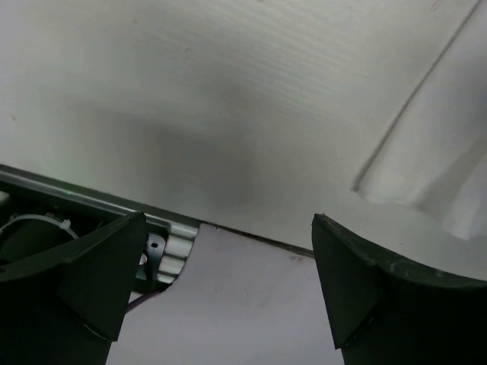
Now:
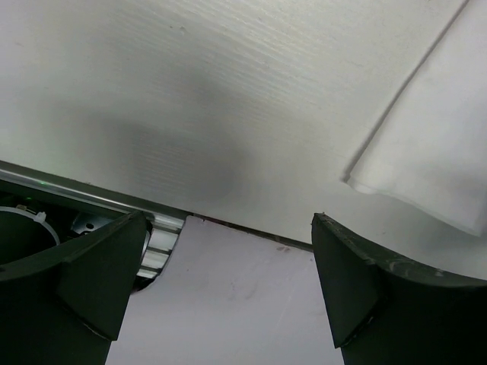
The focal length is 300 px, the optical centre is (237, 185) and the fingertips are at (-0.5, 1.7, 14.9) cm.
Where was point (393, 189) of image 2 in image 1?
[403, 198]
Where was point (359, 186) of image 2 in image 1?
[369, 196]
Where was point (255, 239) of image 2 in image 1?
[268, 248]
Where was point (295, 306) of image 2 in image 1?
[312, 315]
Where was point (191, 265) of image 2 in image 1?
[206, 271]
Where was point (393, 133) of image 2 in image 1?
[401, 142]
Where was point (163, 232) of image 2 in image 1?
[179, 239]
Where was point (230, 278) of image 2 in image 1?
[244, 286]
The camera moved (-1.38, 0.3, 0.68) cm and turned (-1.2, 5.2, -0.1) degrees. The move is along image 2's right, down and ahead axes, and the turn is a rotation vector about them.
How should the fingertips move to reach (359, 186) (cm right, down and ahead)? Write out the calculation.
Same point in image 1: (369, 196)
Lens distortion: small
Corrected for the turn = (369, 196) rotated by (1.2, -5.2, 0.1) degrees = (338, 190)
Disparity in x = 338 - 359 = -21 px
Pixels from centre = 338 - 237 = 101 px
Depth = (focal length * move right - pixels from centre * move ahead) / disparity = (300 * (-1.38) - 101 * 0.68) / (-21) = (-414 - 68.68) / (-21) = -482.68 / (-21) = 23.0 cm
Right of the camera = (x - centre x) * depth / focal length = (359 - 237) * 23.0 / 300 = 9.4 cm
Down from the camera = (y - centre y) * depth / focal length = (186 - 185) * 23.0 / 300 = 0.1 cm
Offset = (right, down, depth) - fingertips = (9.4, 0.1, 23.0) - (-0.5, 1.7, 14.9) = (9.9, -1.6, 8.1) cm
If I closed now, would that point be between the fingertips? no
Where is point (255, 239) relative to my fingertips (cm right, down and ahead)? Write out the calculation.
Same point in image 1: (268, 248)
Lens distortion: small
Corrected for the turn = (268, 248) rotated by (1.2, -5.2, 0.1) degrees = (240, 241)
Disparity in x = 240 - 255 = -15 px
Pixels from centre = 240 - 237 = 3 px
Depth = (focal length * move right - pixels from centre * move ahead) / disparity = (300 * (-1.38) - 3 * 0.68) / (-15) = (-414 - 2.04) / (-15) = -416.04 / (-15) = 27.7 cm
Right of the camera = (x - centre x) * depth / focal length = (255 - 237) * 27.7 / 300 = 1.7 cm
Down from the camera = (y - centre y) * depth / focal length = (239 - 185) * 27.7 / 300 = 5.0 cm
Offset = (right, down, depth) - fingertips = (1.7, 5.0, 27.7) - (-0.5, 1.7, 14.9) = (2.2, 3.3, 12.8) cm
If I closed now, would that point be between the fingertips? no
